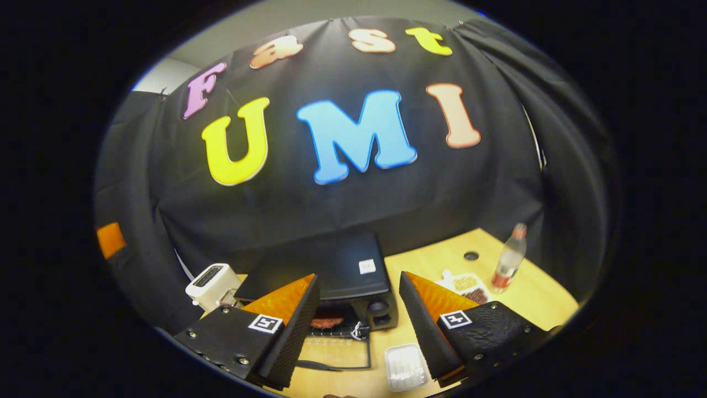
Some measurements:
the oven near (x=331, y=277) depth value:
31 cm
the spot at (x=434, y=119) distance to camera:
48 cm
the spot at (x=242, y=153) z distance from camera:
48 cm
